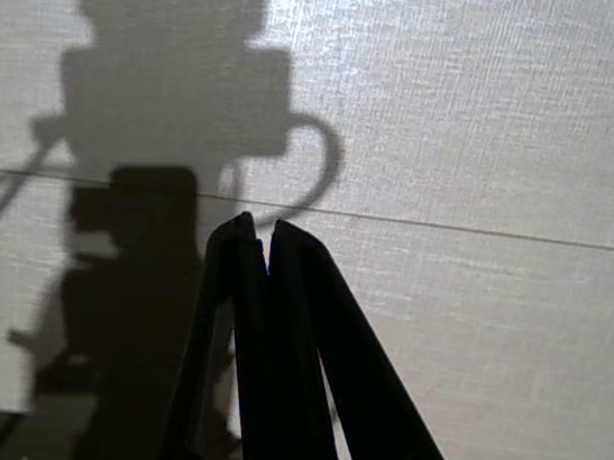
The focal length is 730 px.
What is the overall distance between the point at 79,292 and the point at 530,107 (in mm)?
291

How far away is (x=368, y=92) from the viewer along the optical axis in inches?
16.57

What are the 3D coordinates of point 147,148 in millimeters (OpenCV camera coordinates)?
(-95, -47, 416)

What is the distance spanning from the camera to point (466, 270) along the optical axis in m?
0.465

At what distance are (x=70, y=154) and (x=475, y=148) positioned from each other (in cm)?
23.7

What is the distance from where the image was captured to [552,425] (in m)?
0.510

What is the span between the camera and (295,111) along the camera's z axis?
16.53 inches

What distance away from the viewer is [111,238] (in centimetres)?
43.2

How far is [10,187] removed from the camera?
0.414 m

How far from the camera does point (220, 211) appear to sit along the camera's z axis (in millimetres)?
434

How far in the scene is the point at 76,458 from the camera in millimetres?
481

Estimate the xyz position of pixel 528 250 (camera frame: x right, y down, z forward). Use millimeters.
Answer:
(132, 14, 465)

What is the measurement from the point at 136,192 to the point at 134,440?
178 mm

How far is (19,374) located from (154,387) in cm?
9.0

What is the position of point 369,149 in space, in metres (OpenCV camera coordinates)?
(0.034, -0.046, 0.432)

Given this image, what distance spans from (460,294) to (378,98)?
13.7 cm

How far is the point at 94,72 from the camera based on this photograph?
39.9 cm
